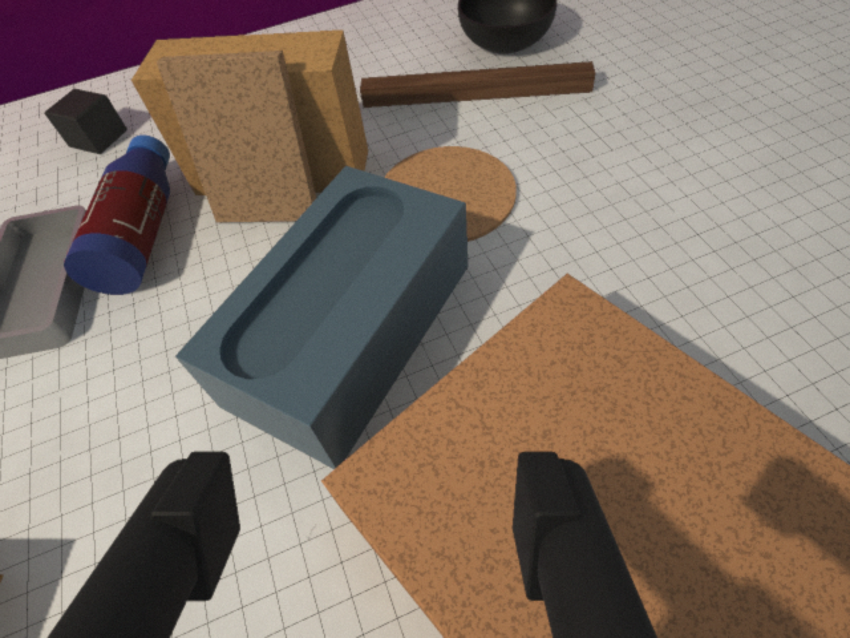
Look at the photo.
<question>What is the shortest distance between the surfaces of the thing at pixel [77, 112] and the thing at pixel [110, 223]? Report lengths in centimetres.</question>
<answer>6.0 cm</answer>
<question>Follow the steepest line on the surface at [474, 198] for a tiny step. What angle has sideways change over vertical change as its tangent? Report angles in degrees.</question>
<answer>90°</answer>
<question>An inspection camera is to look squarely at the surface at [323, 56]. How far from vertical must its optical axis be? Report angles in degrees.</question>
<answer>0°</answer>
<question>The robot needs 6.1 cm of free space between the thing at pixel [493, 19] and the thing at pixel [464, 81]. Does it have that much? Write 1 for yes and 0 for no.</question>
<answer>0</answer>
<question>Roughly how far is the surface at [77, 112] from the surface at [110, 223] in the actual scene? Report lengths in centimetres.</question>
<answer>16.7 cm</answer>
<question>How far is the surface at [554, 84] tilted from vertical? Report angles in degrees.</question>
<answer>0°</answer>
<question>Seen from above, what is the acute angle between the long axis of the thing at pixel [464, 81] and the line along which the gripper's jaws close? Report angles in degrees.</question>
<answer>1°</answer>
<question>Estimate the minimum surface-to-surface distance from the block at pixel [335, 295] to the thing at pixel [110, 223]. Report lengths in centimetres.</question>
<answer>10.4 cm</answer>
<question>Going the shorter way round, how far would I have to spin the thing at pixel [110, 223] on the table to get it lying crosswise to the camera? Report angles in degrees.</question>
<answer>87°</answer>
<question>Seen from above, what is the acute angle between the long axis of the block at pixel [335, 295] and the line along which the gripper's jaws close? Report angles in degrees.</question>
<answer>61°</answer>
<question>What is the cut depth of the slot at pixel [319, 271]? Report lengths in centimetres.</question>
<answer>0.8 cm</answer>
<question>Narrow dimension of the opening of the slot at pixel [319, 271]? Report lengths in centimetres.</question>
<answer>4.3 cm</answer>
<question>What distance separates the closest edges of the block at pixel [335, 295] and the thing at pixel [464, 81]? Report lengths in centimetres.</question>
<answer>15.1 cm</answer>
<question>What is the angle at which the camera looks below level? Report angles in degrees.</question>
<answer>54°</answer>
